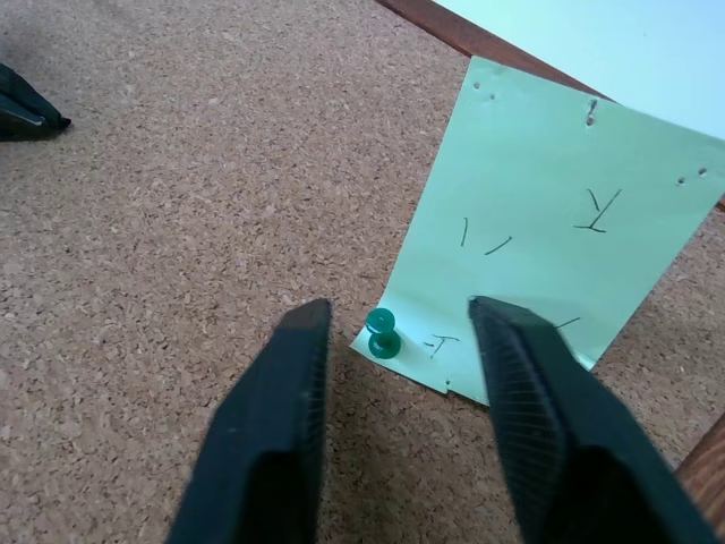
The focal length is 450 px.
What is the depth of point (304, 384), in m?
0.069
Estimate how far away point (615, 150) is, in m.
0.085
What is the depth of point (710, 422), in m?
0.105
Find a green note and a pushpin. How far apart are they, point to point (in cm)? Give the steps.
Green note: pixel (562, 198), depth ≈ 9.3 cm
Pushpin: pixel (383, 342), depth ≈ 11.1 cm
Gap in the image plane ≈ 4.9 cm
Depth gap = 11.1 - 9.3 = 1.8 cm
Total distance = sqrt(gap in the image plane^2 + depth gap^2) = sqrt(4.9^2 + 1.8^2) = 5.2 cm
